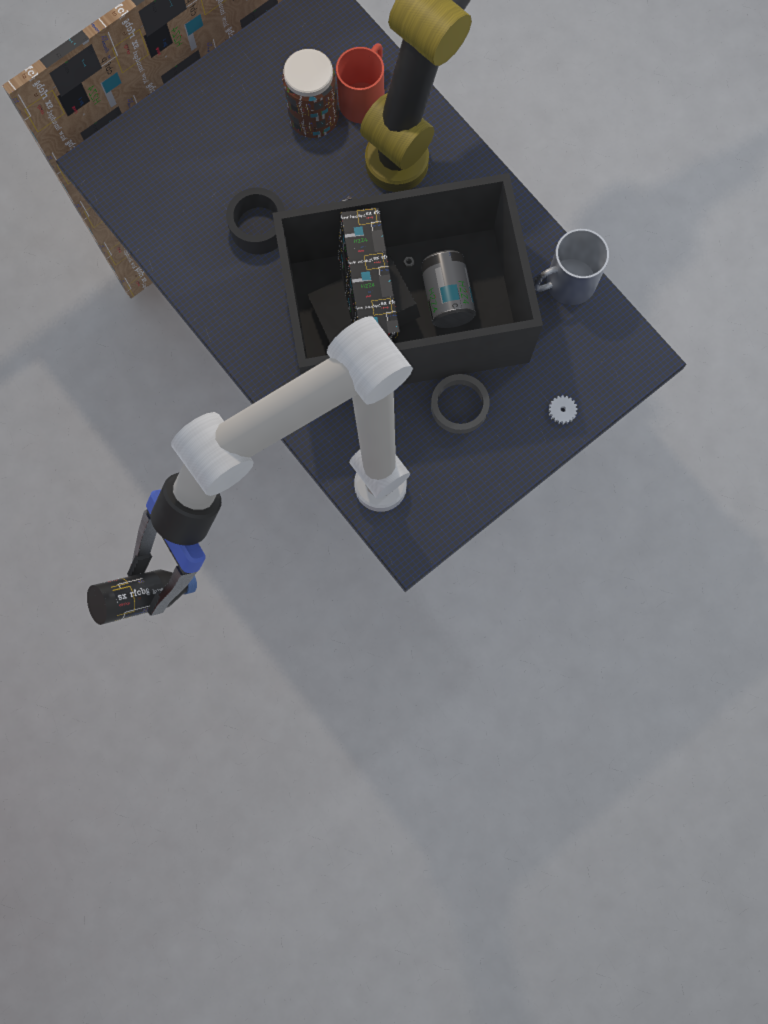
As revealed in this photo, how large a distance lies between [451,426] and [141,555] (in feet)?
2.01

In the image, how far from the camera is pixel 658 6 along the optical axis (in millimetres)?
2666

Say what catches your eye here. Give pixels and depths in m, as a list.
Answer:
- can (448, 289): 1.795 m
- jar (310, 93): 1.804 m

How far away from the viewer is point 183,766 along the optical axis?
230.9cm

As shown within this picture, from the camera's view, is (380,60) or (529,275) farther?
(380,60)

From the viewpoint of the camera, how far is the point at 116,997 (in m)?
2.22

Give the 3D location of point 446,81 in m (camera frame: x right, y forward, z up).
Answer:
(0.150, 2.629, 1.034)

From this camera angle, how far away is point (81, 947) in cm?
223.7

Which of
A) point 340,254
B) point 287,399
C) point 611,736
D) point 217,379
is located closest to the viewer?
point 287,399

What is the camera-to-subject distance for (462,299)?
1795 millimetres

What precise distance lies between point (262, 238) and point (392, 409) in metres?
0.64

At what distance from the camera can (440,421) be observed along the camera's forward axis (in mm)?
1804

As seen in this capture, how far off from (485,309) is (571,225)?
0.80 m

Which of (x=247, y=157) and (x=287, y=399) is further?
(x=247, y=157)

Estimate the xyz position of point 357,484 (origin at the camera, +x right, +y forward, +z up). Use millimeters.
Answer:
(-43, 1773, 45)

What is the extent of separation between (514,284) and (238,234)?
473 millimetres

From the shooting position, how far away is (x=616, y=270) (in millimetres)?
2528

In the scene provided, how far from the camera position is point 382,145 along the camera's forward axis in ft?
5.92
